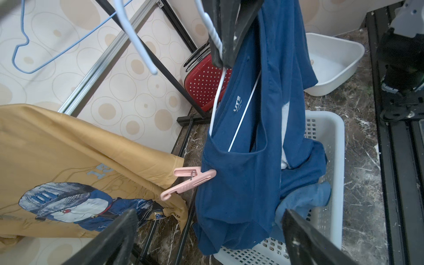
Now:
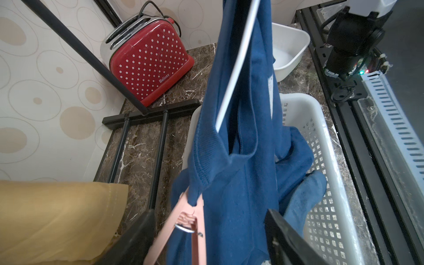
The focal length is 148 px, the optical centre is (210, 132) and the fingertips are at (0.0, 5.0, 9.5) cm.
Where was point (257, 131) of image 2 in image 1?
[267, 140]
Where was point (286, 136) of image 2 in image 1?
[305, 149]
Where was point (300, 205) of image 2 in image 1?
[292, 200]
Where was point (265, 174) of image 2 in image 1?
[271, 174]
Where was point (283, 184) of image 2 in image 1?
[287, 185]
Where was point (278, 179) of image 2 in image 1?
[283, 180]
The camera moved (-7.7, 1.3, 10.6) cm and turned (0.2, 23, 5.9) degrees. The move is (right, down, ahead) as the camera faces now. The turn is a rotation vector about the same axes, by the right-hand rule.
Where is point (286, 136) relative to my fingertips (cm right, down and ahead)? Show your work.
In image 1: (305, 149)
Lens distortion: small
Without the rotation = (305, 149) rotated by (-0.2, -23, -5.9) degrees = (236, 141)
Shift in x = 236 - 286 = -50 px
Pixels from centre = 236 - 210 = 26 px
Depth = (focal length * move right - pixels from centre * move ahead) / shift = (148 * (-7.7) - 26 * 10.6) / (-50) = (-1139.6 - 275.6) / (-50) = -1415.2 / (-50) = 28.3 cm
Right of the camera = (x - centre x) * depth / focal length = (286 - 210) * 28.3 / 148 = 14.5 cm
Down from the camera = (y - centre y) * depth / focal length = (136 - 132) * 28.3 / 148 = 0.8 cm
Offset = (right, down, depth) - fingertips = (14.5, 0.8, 28.3) - (0.0, 5.0, 9.5) = (14.5, -4.2, 18.8) cm
Is that point where the fingertips would close? no
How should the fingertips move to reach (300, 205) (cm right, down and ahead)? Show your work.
In image 1: (292, 200)
Lens distortion: small
Without the rotation = (292, 200) rotated by (-0.2, -23, -5.9) degrees = (231, 187)
Shift in x = 231 - 300 = -69 px
Pixels from centre = 231 - 210 = 21 px
Depth = (focal length * move right - pixels from centre * move ahead) / shift = (148 * (-7.7) - 21 * 10.6) / (-69) = (-1139.6 - 222.6) / (-69) = -1362.2 / (-69) = 19.7 cm
Right of the camera: about 11.9 cm
Down from the camera: about 9.2 cm
Offset = (right, down, depth) - fingertips = (11.9, 9.2, 19.7) - (0.0, 5.0, 9.5) = (11.9, 4.2, 10.2) cm
Is that point where the fingertips would close? no
